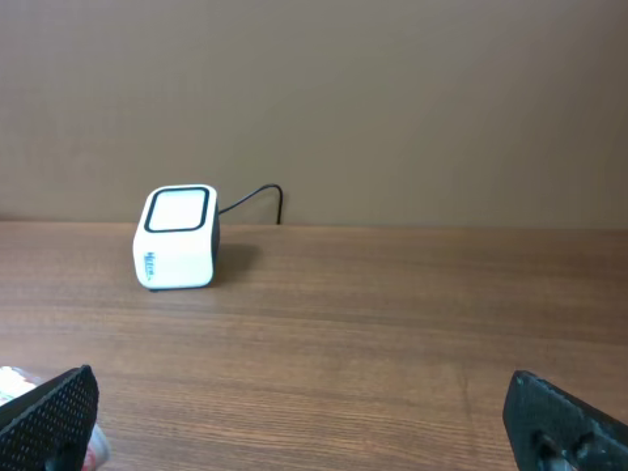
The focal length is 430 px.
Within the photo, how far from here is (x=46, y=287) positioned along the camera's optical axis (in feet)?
1.64

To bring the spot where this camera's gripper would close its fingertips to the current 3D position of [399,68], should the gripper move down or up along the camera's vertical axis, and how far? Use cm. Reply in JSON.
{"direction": "up", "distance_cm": 24.3}

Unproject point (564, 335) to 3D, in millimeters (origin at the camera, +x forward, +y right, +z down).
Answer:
(398, 232, 93)

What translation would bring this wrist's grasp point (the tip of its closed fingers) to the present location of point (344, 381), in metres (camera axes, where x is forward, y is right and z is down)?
(0.256, 0.028, 0.086)

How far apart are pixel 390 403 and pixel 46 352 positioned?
0.32 metres

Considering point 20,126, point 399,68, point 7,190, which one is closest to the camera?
point 399,68

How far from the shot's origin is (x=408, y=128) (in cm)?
56.5

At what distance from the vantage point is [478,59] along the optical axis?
0.52 meters

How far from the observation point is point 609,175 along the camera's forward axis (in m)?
0.56

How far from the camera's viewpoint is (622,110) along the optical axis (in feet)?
1.73

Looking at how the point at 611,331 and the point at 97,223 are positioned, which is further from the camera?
the point at 97,223

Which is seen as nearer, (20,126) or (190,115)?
(190,115)

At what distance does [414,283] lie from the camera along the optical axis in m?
0.49

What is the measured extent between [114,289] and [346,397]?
0.31 meters

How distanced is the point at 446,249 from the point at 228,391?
34.1 cm

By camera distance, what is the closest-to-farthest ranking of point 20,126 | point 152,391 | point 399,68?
point 152,391 → point 399,68 → point 20,126

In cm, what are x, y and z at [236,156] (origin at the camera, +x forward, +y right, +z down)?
(60.9, -11.3, -11.4)

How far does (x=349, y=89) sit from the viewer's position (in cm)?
55.1

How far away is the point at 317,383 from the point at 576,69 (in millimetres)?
475

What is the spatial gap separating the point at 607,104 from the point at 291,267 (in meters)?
0.44

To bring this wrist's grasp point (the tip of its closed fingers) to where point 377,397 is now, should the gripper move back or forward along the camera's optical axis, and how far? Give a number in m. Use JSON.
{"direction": "forward", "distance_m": 0.241}

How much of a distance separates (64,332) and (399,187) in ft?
1.47

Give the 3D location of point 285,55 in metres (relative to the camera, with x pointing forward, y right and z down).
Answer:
(0.541, -0.036, -0.231)

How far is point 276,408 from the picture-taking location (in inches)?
12.86

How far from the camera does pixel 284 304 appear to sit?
1.491 feet

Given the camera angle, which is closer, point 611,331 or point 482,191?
point 611,331

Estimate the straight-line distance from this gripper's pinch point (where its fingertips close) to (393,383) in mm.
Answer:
275
